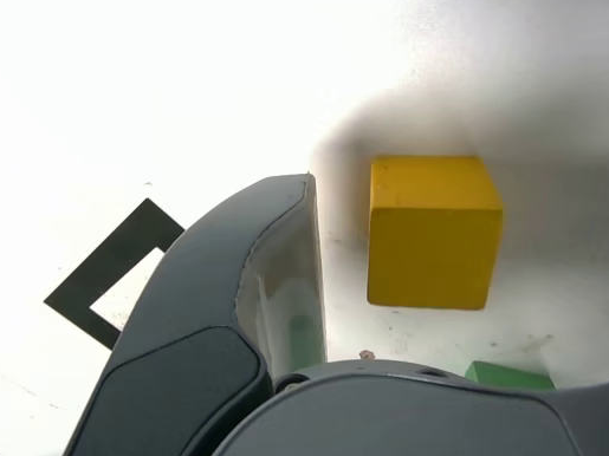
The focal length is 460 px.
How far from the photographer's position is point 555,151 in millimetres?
165

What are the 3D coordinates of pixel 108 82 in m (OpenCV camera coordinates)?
(-0.074, -0.055, 0.174)

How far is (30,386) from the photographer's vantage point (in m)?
0.285

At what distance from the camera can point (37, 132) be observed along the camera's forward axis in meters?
0.189

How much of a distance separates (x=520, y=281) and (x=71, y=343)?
23.4 cm

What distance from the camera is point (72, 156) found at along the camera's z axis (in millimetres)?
193

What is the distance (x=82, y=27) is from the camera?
0.164m

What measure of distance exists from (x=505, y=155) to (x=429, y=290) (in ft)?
0.199

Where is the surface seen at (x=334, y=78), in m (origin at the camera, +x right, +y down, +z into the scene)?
(0.010, -0.053, 0.162)

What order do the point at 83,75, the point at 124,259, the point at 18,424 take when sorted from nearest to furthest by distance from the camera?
the point at 83,75 → the point at 124,259 → the point at 18,424

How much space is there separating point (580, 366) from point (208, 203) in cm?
18.9

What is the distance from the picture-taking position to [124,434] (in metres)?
0.062

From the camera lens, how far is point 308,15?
152 mm

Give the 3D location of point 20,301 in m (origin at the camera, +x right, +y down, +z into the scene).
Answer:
(-0.150, 0.039, 0.245)

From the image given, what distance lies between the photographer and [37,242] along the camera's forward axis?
0.726 ft

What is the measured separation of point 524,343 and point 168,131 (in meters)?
0.184

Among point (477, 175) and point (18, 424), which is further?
point (18, 424)

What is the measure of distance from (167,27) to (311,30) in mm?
51

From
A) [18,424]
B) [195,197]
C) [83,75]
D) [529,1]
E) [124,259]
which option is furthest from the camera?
[18,424]

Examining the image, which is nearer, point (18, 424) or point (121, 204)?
point (121, 204)

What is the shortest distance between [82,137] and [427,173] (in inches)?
5.41

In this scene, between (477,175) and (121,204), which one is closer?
(477,175)

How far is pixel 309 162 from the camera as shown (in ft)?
0.591
